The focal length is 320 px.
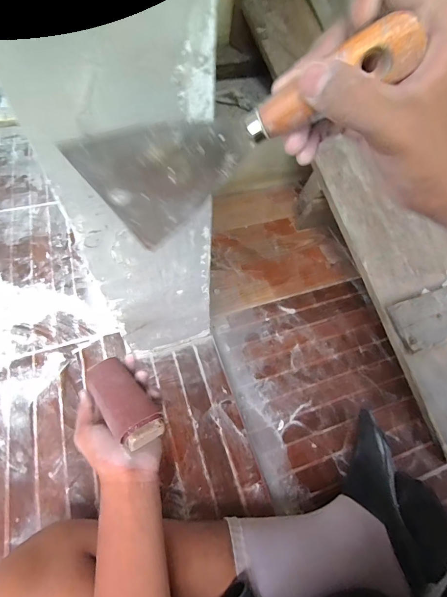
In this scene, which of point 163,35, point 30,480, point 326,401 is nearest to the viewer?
point 163,35

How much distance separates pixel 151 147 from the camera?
198 mm

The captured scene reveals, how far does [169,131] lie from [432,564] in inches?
23.33

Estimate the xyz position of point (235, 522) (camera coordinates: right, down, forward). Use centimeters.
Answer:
(1.5, 29.2, 41.1)

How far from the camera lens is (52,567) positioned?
32.3cm

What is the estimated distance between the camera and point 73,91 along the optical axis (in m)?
0.220

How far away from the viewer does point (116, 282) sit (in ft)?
1.309

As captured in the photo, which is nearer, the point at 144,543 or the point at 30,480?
the point at 144,543

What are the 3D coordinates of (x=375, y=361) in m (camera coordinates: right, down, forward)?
(0.310, 0.128, 0.640)

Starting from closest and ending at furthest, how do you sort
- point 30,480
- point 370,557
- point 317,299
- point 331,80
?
point 331,80 → point 370,557 → point 30,480 → point 317,299

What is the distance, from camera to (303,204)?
0.749m

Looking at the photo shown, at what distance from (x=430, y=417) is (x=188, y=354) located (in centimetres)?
44.7

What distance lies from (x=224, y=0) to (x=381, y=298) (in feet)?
2.842

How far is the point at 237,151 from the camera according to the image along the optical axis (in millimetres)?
193

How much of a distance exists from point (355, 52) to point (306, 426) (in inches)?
21.53

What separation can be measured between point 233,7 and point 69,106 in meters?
0.866

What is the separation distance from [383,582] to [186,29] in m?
0.599

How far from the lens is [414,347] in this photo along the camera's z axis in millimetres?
563

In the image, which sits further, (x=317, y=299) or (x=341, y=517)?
(x=317, y=299)

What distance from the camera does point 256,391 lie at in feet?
1.939

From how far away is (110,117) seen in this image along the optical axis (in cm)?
24.0

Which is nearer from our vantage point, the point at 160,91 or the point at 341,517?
the point at 160,91

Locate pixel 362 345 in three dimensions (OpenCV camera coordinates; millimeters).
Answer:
(293, 98, 661)
